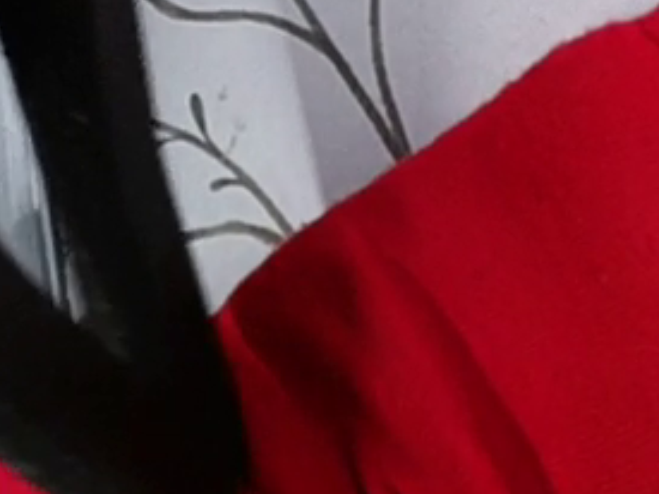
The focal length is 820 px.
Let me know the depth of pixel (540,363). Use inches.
Estimated at 3.2 in.

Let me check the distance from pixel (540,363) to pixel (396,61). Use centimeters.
Around 4.4 cm.

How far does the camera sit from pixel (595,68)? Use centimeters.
Looks like 8.3 cm.

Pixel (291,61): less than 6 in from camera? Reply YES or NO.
YES

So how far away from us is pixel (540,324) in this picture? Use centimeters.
Around 8.1 cm.

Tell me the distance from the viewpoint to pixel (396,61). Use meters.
Close to 0.103 m.

